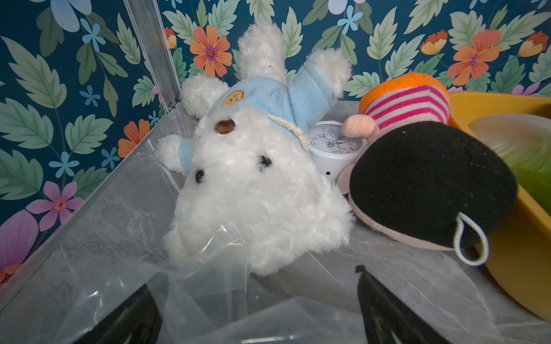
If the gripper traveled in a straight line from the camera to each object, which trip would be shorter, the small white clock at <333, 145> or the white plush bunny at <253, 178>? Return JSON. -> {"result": "the white plush bunny"}
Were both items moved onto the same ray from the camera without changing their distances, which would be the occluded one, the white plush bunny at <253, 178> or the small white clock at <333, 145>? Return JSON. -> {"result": "the small white clock"}
